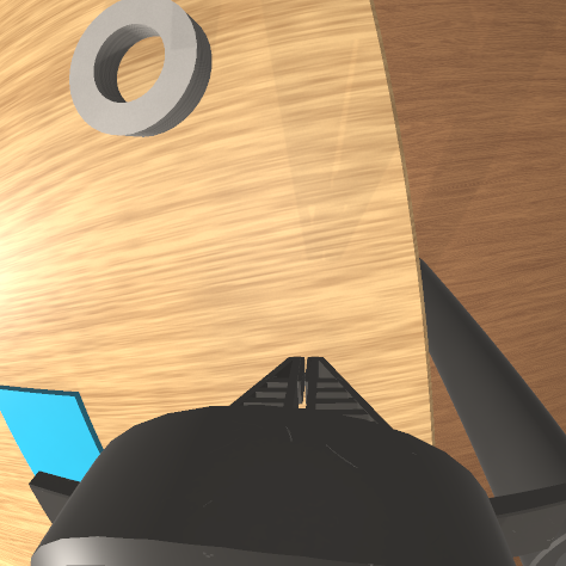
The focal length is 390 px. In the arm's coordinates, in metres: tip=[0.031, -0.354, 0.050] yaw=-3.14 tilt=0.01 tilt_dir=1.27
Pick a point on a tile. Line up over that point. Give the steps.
Tile: pixel (50, 429)
Going straight down, the gripper lands at: (310, 335)
Error right in the picture ≈ -0.165 m
Error up in the picture ≈ -0.069 m
Picture right, in the arm's axes = (cos(yaw), sin(yaw)) = (cos(-3.14), sin(-3.14)) = (-1.000, -0.002)
Picture up, in the arm's axes = (-sin(yaw), cos(yaw)) = (0.002, -1.000)
Move = error right · picture right + error up · picture up = -0.165 · (-1.000, -0.002) + (-0.069) · (0.002, -1.000) = (0.165, 0.069) m
Goal = tip + move = (0.031, -0.354) + (0.165, 0.069) = (0.196, -0.285) m
Length of the move = √(0.165² + 0.069²) = 0.179 m
Lined up before moving (within 0.02 m)? 0.179 ≥ 0.02, so no
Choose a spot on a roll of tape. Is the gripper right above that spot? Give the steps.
Roll of tape: pixel (109, 53)
Going straight down, the gripper lands at: (310, 335)
Error right in the picture ≈ -0.080 m
Error up in the picture ≈ 0.125 m
Picture right, in the arm's axes = (cos(yaw), sin(yaw)) = (cos(-3.14), sin(-3.14)) = (-1.000, -0.002)
Picture up, in the arm's axes = (-sin(yaw), cos(yaw)) = (0.002, -1.000)
Move = error right · picture right + error up · picture up = -0.080 · (-1.000, -0.002) + 0.125 · (0.002, -1.000) = (0.080, -0.125) m
Goal = tip + move = (0.031, -0.354) + (0.080, -0.125) = (0.111, -0.479) m
Length of the move = √(0.080² + (-0.125)²) = 0.148 m
Lined up (within 0.02 m)? 0.148 ≥ 0.02, so no
